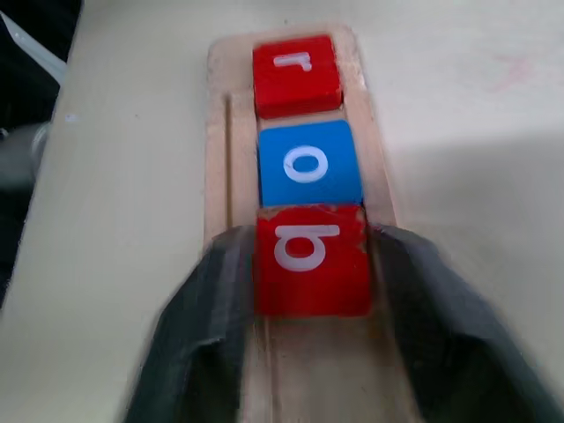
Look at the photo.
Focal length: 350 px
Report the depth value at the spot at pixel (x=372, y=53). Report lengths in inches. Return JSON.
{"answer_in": 5.3}
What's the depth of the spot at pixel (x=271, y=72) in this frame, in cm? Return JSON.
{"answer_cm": 12.5}
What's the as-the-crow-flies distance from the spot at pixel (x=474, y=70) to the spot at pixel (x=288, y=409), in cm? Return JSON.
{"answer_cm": 13.1}
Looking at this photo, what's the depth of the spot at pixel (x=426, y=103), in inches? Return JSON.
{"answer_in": 4.9}
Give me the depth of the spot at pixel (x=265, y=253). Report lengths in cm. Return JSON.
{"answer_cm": 9.4}
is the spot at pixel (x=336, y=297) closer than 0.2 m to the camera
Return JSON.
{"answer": true}
